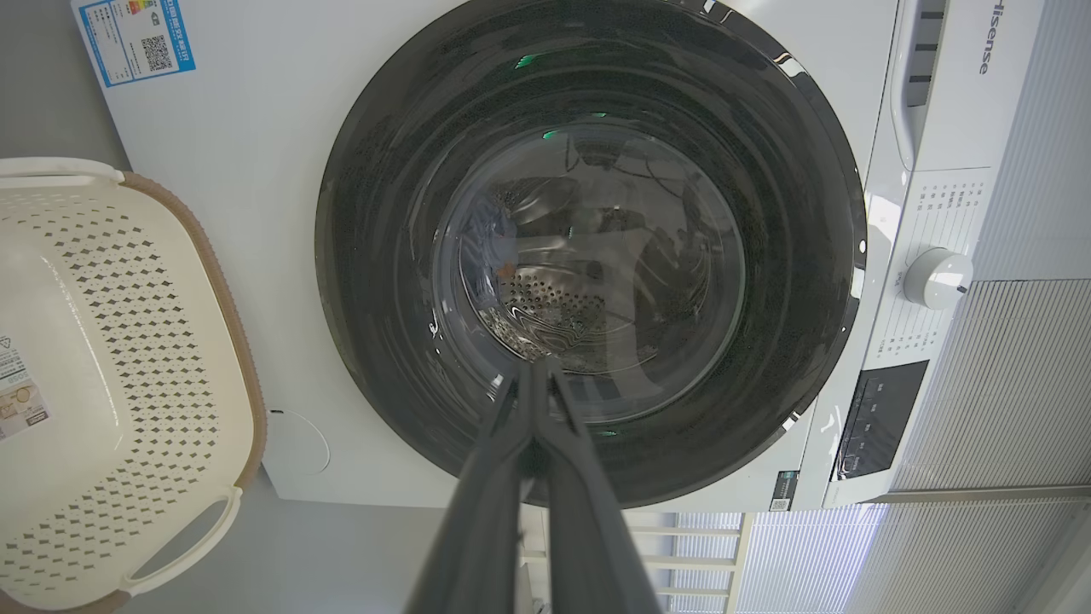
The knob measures 4.7cm across.
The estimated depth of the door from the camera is 35.0cm.
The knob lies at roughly 34.3cm from the camera.
